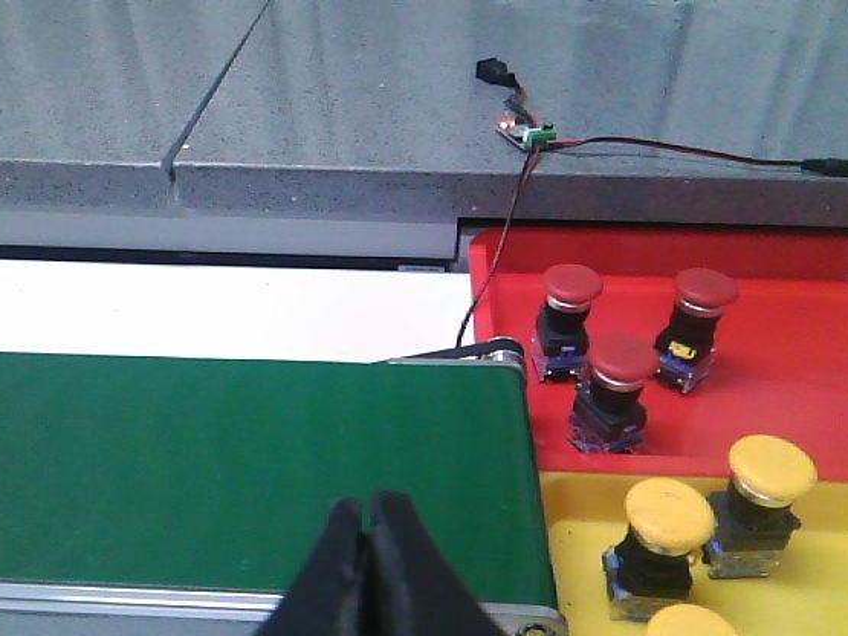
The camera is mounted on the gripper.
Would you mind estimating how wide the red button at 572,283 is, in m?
About 0.035 meters across.

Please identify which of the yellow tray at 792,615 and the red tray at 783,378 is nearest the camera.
The closer one is the yellow tray.

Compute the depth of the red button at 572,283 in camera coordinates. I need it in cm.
Its depth is about 47.0 centimeters.

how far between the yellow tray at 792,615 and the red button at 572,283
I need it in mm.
Roughly 213 millimeters in a straight line.

